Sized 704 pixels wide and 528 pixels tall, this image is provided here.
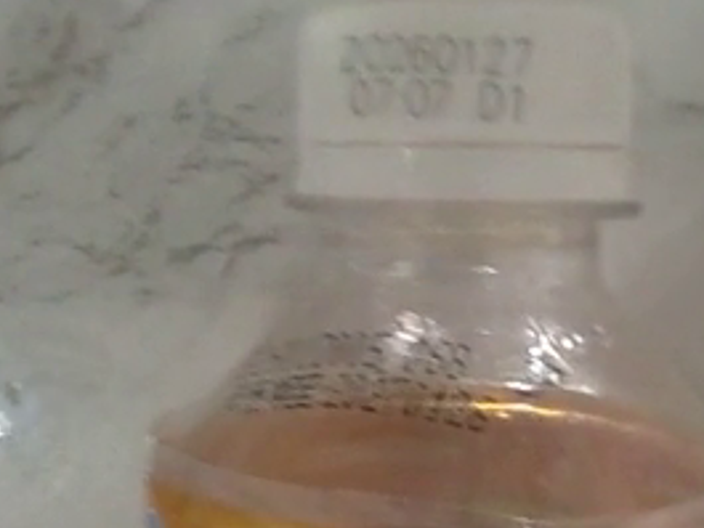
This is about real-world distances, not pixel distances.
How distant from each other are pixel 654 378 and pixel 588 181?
0.081 ft

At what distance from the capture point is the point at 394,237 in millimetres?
127

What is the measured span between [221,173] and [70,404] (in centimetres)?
3.6

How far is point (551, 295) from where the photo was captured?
12.3cm

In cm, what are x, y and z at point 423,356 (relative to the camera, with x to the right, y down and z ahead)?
(0.9, 1.1, 12.3)

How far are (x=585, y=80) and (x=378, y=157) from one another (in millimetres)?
26

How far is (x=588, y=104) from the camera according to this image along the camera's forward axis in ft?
0.396

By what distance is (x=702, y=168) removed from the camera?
0.395ft

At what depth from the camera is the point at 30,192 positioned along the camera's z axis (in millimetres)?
134

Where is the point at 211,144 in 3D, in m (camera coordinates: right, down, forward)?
(-0.017, -0.014, 0.129)

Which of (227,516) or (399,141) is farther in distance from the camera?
(399,141)

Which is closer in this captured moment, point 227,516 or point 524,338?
point 227,516

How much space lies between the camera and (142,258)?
0.133 metres

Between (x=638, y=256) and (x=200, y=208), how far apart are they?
5.3 centimetres

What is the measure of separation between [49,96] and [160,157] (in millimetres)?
15

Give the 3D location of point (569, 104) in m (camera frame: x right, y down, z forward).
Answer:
(0.025, -0.018, 0.121)

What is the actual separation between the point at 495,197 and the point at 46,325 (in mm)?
59

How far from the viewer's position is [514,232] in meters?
0.123

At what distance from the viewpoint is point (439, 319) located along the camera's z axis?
124 mm

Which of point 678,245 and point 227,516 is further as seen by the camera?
point 678,245

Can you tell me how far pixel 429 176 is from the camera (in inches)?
4.89
